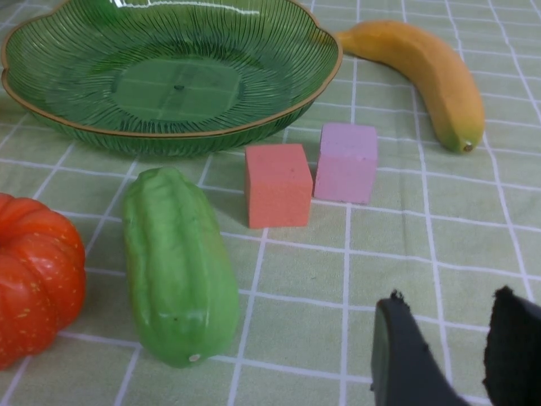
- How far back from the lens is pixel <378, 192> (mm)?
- Approximately 331 mm.
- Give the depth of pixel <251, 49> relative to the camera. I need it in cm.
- Estimated at 45.5 cm.
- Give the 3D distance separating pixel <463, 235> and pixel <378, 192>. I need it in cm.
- 5.7 cm
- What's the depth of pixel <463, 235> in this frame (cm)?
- I'd say 30.4 cm.
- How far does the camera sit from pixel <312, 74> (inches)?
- Around 16.3 in.
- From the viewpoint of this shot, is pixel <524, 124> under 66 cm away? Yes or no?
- Yes.
